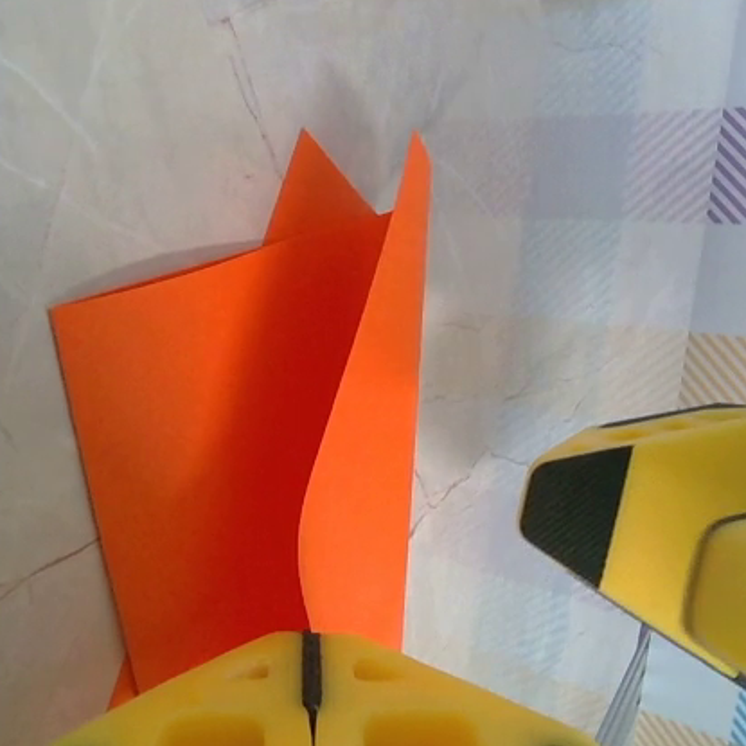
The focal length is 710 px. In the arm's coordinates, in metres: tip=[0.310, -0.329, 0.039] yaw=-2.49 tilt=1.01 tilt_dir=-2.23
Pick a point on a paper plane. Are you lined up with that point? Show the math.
Paper plane: at (230, 461)
Spot straight below the gripper: (204, 632)
Error right in the image ≈ 0.007 m
Error up in the image ≈ 0.025 m
Image right, in the arm's axes = (cos(yaw), sin(yaw)) = (cos(-2.49), sin(-2.49)) = (-0.795, -0.606)
Image up, in the arm's axes = (-sin(yaw), cos(yaw)) = (0.606, -0.795)
Move = error right * image right + error up * image up = 0.007 * (-0.795, -0.606) + 0.025 * (0.606, -0.795) = (0.010, -0.024) m
New position = tip + move = (0.310, -0.329) + (0.010, -0.024) = (0.320, -0.353) m
Distance to move = sqrt(0.010^2 + (-0.024)^2) = 0.026 m
Lined up (within 0.02 m)? 0.026 >= 0.02, so no
